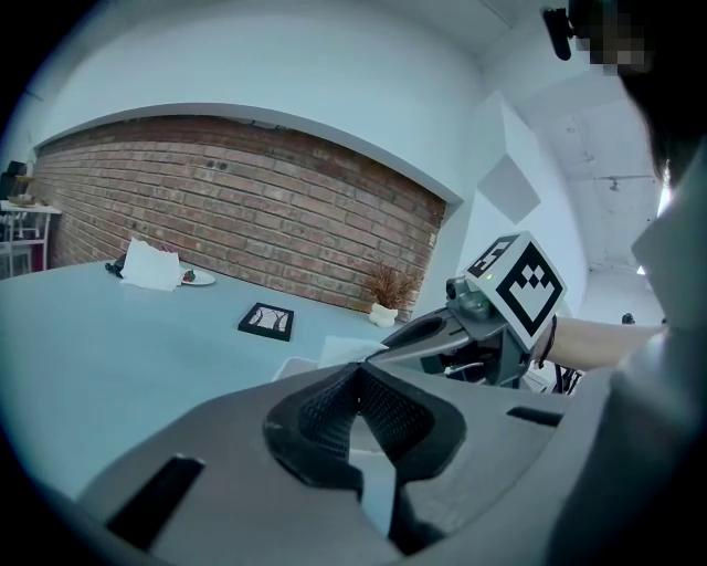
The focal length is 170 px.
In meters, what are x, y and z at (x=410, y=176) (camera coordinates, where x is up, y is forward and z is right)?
(0.474, 0.655, 0.251)

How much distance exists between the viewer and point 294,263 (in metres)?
0.668

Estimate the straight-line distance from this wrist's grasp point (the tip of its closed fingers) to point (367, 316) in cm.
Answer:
63.1

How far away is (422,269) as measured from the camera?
824mm

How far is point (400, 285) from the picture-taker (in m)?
0.615

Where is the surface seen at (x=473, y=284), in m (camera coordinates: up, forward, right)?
(-0.002, 0.137, 0.111)

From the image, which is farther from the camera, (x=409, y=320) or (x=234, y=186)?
(x=409, y=320)

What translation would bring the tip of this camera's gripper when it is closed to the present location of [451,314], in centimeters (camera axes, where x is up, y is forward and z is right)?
(1.9, 5.0, 9.4)

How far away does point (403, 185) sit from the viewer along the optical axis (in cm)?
72.2

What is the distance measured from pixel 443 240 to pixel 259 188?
87.6cm

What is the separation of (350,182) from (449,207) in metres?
0.522

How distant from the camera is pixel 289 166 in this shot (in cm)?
59.2

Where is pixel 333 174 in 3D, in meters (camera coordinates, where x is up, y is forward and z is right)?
(0.463, 0.641, -0.091)

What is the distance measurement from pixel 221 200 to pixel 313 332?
2.159 ft

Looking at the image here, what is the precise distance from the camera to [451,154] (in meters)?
0.610

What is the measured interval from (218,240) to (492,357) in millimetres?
860

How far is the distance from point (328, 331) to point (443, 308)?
0.348 metres

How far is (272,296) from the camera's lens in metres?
0.573

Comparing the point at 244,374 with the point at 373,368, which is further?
the point at 244,374

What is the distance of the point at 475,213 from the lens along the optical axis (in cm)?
62.6

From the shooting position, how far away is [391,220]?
739mm

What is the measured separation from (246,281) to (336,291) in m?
0.386

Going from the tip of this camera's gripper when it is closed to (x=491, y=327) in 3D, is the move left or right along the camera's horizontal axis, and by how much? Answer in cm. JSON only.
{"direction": "right", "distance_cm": 9.2}

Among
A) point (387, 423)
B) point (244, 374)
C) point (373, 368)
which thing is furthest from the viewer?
point (244, 374)

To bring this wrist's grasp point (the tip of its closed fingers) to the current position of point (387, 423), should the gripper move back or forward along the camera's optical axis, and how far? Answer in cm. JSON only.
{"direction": "back", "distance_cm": 3.9}

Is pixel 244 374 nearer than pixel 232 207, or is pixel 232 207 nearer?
pixel 244 374

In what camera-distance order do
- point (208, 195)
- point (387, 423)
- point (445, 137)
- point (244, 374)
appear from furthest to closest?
point (445, 137) → point (208, 195) → point (244, 374) → point (387, 423)
